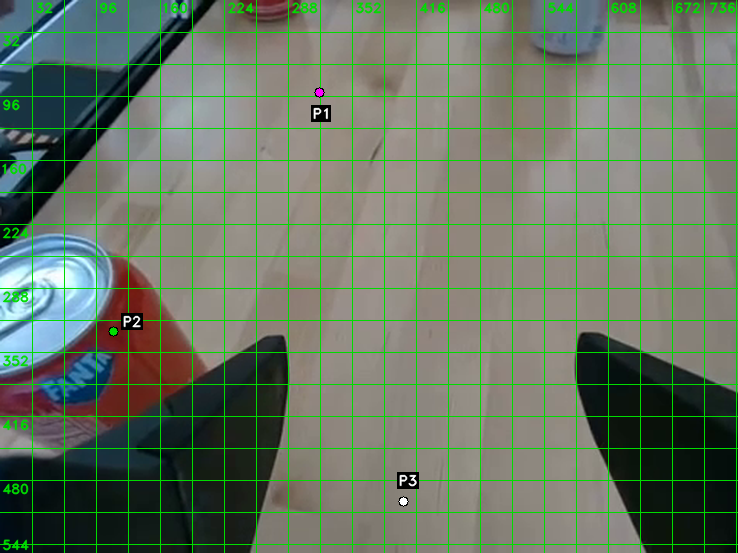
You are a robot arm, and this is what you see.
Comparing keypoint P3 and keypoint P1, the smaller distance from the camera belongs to keypoint P3.
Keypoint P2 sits 15.8cm from the camera.
